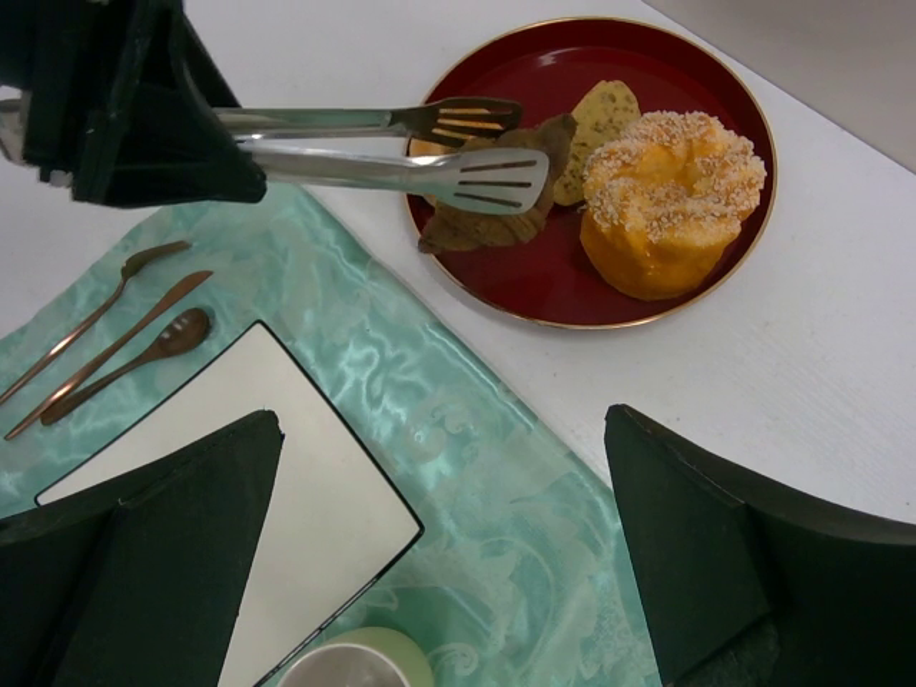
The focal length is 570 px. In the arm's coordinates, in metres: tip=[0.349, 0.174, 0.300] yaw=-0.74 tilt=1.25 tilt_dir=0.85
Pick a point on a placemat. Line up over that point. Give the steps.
Placemat: at (513, 593)
Spot straight below the gripper: (486, 515)
Error right in the picture ≈ 0.017 m
Error up in the picture ≈ -0.051 m
Picture right, in the arm's axes = (cos(yaw), sin(yaw)) = (cos(-0.74), sin(-0.74)) = (0.738, -0.674)
Picture up, in the arm's axes = (-sin(yaw), cos(yaw)) = (0.674, 0.738)
Move = error right · picture right + error up · picture up = 0.017 · (0.738, -0.674) + (-0.051) · (0.674, 0.738) = (-0.022, -0.049) m
New position = tip + move = (0.349, 0.174) + (-0.022, -0.049) = (0.327, 0.125) m
Length of the move = √((-0.022)² + (-0.049)²) = 0.054 m
Lined up before moving (within 0.02 m)? 0.054 ≥ 0.02, so no
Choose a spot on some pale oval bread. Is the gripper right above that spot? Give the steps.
Pale oval bread: at (608, 108)
Spot straight below the gripper: (486, 515)
Error right in the picture ≈ 0.110 m
Error up in the picture ≈ 0.309 m
Picture right, in the arm's axes = (cos(yaw), sin(yaw)) = (cos(-0.74), sin(-0.74)) = (0.738, -0.674)
Picture up, in the arm's axes = (-sin(yaw), cos(yaw)) = (0.674, 0.738)
Move = error right · picture right + error up · picture up = 0.110 · (0.738, -0.674) + 0.309 · (0.674, 0.738) = (0.289, 0.154) m
New position = tip + move = (0.349, 0.174) + (0.289, 0.154) = (0.638, 0.328) m
Length of the move = √(0.289² + 0.154²) = 0.327 m
Lined up (within 0.02 m)? 0.327 ≥ 0.02, so no
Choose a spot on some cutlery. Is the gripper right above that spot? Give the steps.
Cutlery: at (186, 332)
Spot straight below the gripper: (486, 515)
Error right in the picture ≈ -0.241 m
Error up in the picture ≈ 0.147 m
Picture right, in the arm's axes = (cos(yaw), sin(yaw)) = (cos(-0.74), sin(-0.74)) = (0.738, -0.674)
Picture up, in the arm's axes = (-sin(yaw), cos(yaw)) = (0.674, 0.738)
Move = error right · picture right + error up · picture up = -0.241 · (0.738, -0.674) + 0.147 · (0.674, 0.738) = (-0.079, 0.271) m
New position = tip + move = (0.349, 0.174) + (-0.079, 0.271) = (0.270, 0.445) m
Length of the move = √((-0.079)² + 0.271²) = 0.282 m
Lined up (within 0.02 m)? 0.282 ≥ 0.02, so no
